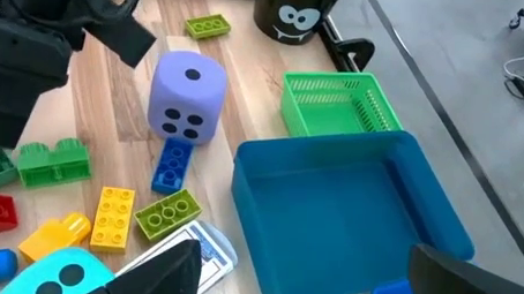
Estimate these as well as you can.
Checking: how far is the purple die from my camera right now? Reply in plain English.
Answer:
Roughly 400 mm.
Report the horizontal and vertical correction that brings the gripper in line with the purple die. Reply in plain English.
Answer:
You'd go 102 mm left and 17 mm up.
